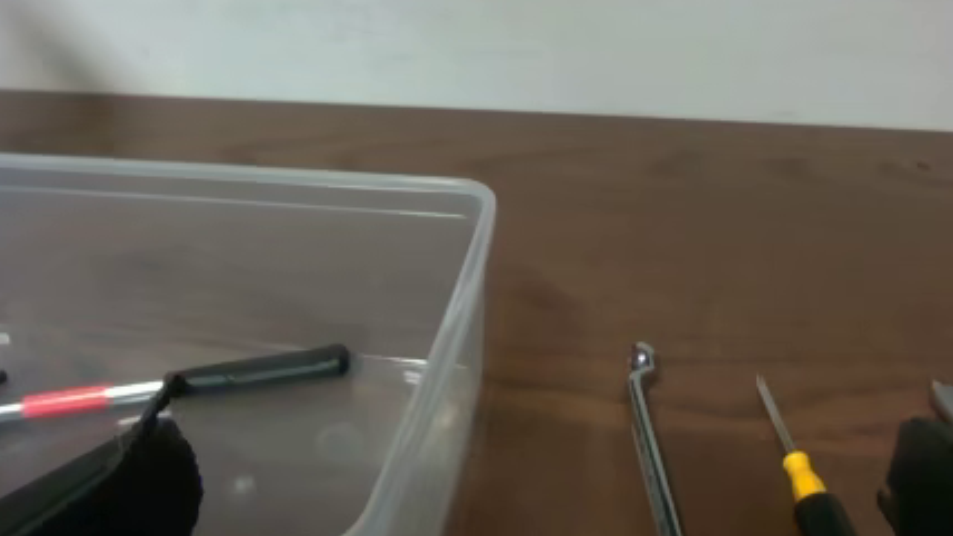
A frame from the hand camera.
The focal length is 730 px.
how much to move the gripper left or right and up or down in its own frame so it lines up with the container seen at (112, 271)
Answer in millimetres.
Left 209 millimetres / down 101 millimetres

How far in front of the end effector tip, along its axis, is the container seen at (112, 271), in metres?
0.236 metres

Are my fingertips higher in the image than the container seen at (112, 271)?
No

